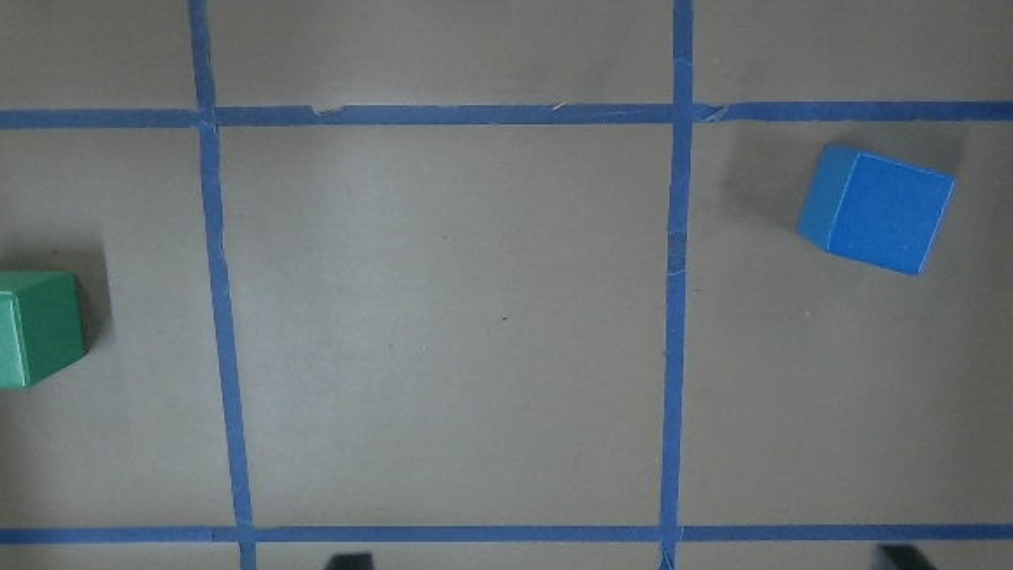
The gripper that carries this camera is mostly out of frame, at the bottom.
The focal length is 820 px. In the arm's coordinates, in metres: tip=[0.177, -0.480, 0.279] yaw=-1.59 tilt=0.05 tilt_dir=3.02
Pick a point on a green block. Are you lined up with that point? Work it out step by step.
Green block: pixel (37, 327)
Where the gripper would land: (583, 298)
Gap right in the image ~ -0.275 m
Gap up in the image ~ -0.003 m
Image right, in the arm's axes = (cos(yaw), sin(yaw)) = (cos(-1.59), sin(-1.59)) = (-0.019, -1.000)
Image up, in the arm's axes = (-sin(yaw), cos(yaw)) = (1.000, -0.019)
Move = gap right * image right + gap up * image up = -0.275 * (-0.019, -1.000) + (-0.003) * (1.000, -0.019) = (0.002, 0.275) m
New position = tip + move = (0.177, -0.480) + (0.002, 0.275) = (0.179, -0.205) m
Distance to move = sqrt(0.002**2 + 0.275**2) = 0.275 m
Lined up (within 0.02 m)? 0.275 >= 0.02, so no
